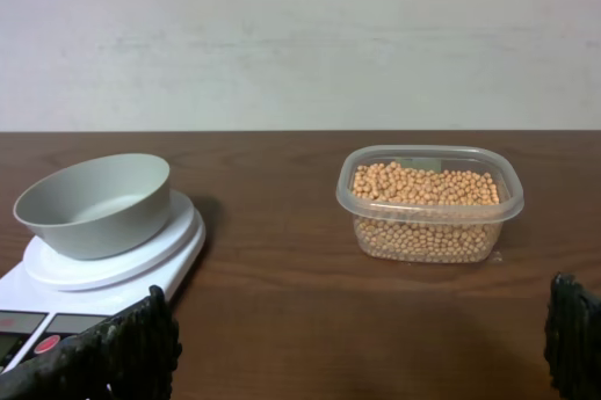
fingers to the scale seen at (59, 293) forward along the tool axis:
7 in
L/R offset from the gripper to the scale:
9 in left
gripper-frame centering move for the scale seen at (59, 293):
9 in left, 5 in down
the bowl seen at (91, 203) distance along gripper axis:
10 in
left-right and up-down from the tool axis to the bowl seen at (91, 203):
10 in left, 4 in down
